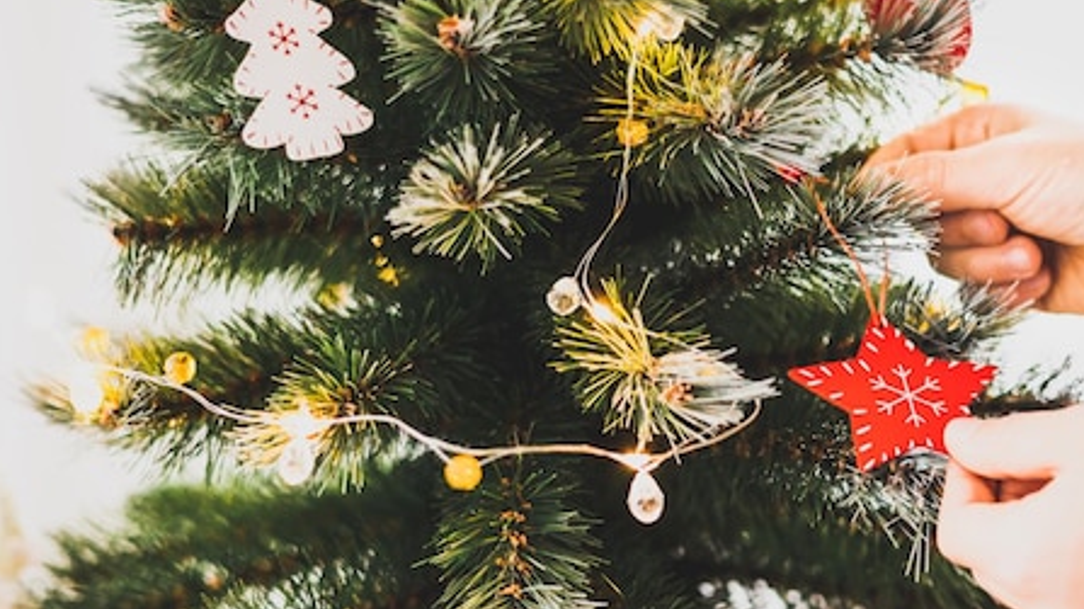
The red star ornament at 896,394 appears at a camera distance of twenty-five inches.
